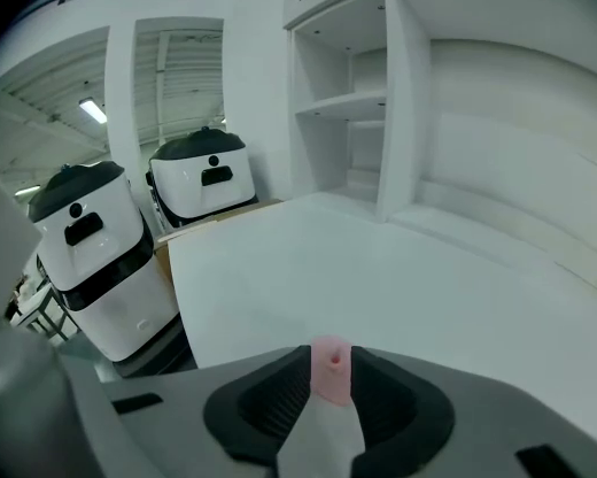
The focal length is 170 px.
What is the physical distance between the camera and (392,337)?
12.1 centimetres

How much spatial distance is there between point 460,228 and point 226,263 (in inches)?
18.44

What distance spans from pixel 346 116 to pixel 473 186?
39.8cm

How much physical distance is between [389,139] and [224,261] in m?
0.345

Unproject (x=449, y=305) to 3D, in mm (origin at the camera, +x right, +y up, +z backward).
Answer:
(163, -69, -137)

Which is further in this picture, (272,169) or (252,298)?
(272,169)

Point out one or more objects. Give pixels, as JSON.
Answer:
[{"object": "white tube", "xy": [322, 448]}]

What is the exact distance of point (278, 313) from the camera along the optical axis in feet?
0.533

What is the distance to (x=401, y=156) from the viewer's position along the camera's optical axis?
305 mm

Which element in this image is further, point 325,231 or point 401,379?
point 325,231

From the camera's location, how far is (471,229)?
0.280 meters

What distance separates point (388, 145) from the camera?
27.2 cm

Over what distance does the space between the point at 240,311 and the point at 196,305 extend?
0.058 metres

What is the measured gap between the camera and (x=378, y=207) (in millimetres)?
331

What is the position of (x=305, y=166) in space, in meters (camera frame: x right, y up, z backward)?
(0.018, 0.218, -0.508)

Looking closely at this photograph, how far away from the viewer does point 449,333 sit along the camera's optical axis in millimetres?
109

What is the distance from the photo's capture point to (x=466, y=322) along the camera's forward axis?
11.3 cm

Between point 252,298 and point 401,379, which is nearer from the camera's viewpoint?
point 401,379
